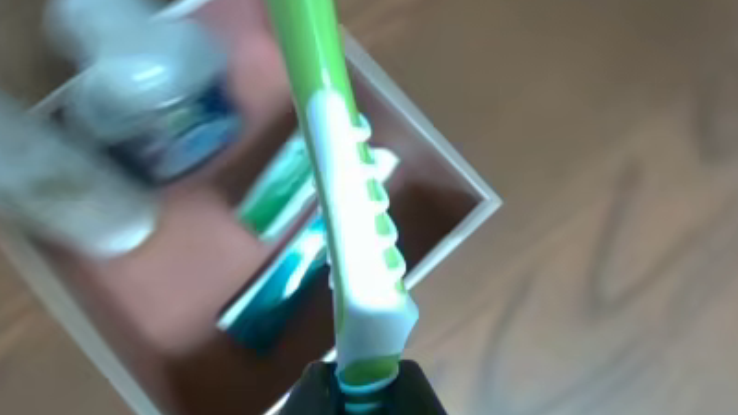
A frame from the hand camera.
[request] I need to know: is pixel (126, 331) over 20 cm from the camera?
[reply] Yes.
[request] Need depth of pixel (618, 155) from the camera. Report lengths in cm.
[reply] Maybe 41.4 cm.
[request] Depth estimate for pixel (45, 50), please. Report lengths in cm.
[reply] Estimated at 39.8 cm.
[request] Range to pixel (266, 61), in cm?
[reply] About 40.5 cm from the camera.
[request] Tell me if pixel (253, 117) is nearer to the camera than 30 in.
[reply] Yes.
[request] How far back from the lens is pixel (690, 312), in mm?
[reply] 396 mm from the camera.
